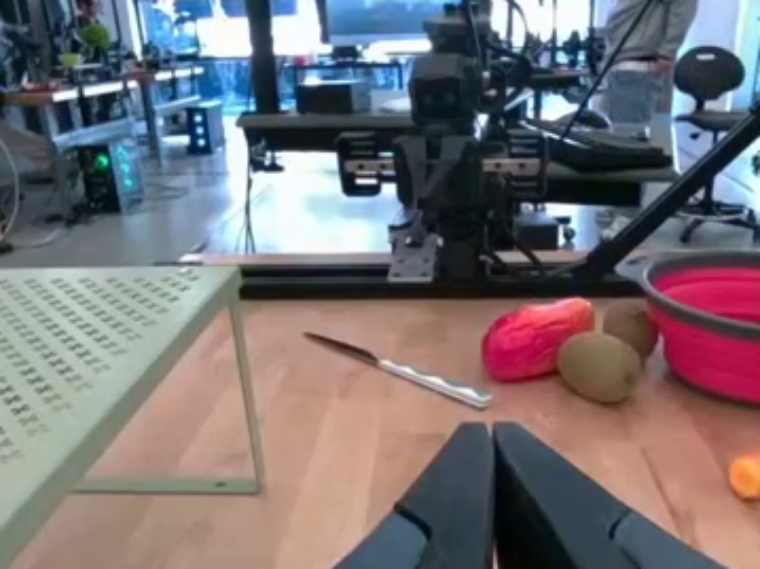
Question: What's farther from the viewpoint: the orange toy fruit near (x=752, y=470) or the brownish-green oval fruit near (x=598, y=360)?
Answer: The brownish-green oval fruit is the farther one.

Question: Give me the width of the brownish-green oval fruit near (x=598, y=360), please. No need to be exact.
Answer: 67 millimetres, roughly.

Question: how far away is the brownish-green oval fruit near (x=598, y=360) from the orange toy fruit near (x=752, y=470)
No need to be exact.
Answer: Approximately 149 millimetres.

